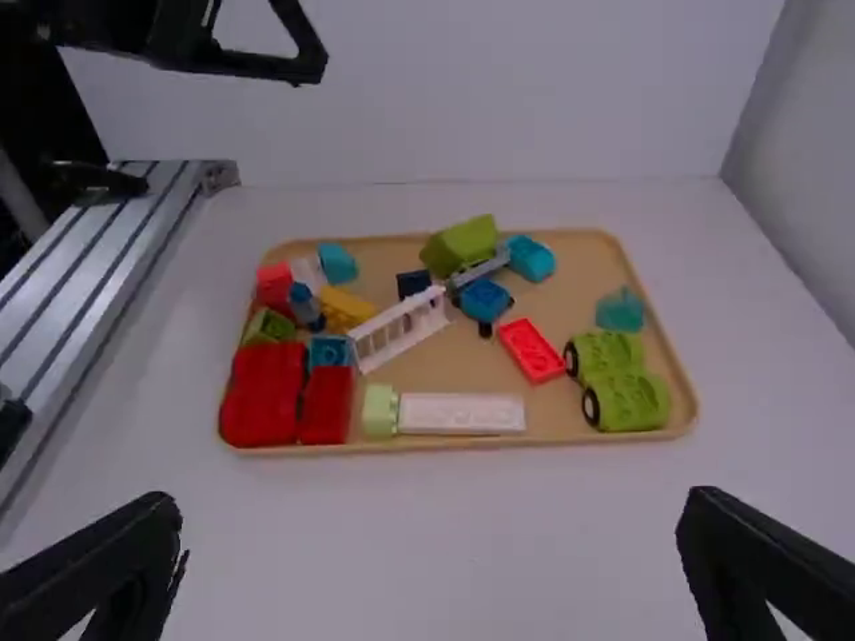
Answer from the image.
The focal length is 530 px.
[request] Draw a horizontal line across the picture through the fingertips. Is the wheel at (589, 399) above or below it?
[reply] Above.
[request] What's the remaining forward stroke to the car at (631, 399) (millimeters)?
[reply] 266 mm.
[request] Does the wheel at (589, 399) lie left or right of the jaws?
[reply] Right.
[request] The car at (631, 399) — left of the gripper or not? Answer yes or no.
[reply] No.
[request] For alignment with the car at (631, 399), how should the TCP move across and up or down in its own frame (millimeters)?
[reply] Right: 152 mm / down: 152 mm.
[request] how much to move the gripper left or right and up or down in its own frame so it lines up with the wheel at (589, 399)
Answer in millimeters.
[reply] Right: 123 mm / down: 156 mm.
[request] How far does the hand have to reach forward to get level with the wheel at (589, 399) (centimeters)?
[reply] 27.1 cm.
